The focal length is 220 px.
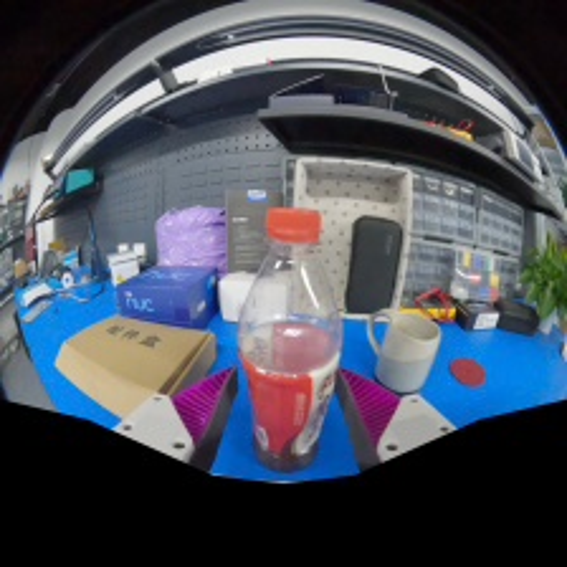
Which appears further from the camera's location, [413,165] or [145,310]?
[413,165]

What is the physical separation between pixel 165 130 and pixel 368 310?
1.03m

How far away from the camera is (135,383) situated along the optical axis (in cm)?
18.4

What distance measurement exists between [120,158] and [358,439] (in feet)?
4.43

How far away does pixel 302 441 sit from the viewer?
0.439ft

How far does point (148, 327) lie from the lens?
0.31 m

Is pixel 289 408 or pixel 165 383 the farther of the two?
pixel 165 383

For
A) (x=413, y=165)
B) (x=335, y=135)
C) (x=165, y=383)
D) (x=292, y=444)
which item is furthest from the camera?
(x=413, y=165)

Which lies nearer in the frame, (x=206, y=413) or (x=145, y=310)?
(x=206, y=413)

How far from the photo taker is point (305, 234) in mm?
109

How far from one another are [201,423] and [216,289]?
44.8 cm

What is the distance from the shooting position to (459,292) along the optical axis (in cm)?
43.7

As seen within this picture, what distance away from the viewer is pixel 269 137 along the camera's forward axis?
0.62 m

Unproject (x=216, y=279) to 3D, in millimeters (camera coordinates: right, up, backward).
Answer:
(-162, 6, -508)

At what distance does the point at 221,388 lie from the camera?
0.12m

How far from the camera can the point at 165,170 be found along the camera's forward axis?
2.404 feet

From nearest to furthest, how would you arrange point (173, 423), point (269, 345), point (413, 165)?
point (173, 423) < point (269, 345) < point (413, 165)

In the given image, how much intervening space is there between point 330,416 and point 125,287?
439 mm

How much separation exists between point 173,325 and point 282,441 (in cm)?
33.1

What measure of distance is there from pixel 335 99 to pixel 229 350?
0.68 m

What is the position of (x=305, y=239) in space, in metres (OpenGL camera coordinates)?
(0.010, 0.022, -0.110)

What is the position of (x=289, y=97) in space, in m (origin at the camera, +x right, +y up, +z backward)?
(0.011, 0.419, -0.367)

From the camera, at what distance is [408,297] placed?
486 mm
